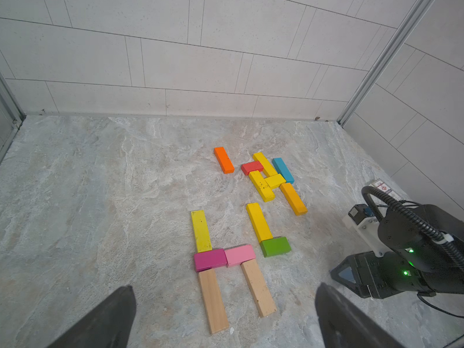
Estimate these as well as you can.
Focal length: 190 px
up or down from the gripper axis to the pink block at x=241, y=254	Down
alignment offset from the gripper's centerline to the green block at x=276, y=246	Right by 10.5 cm / down by 21.2 cm
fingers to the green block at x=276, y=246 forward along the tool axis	24.6 cm
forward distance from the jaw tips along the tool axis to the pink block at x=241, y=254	22.0 cm
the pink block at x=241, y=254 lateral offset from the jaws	Right by 2.9 cm
